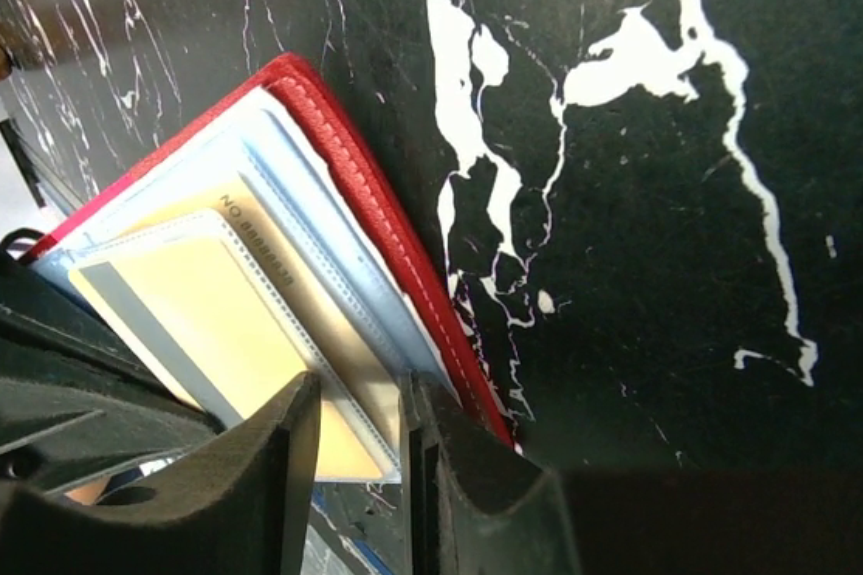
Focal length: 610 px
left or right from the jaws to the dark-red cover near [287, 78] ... Left.
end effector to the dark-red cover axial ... 3.0 cm.
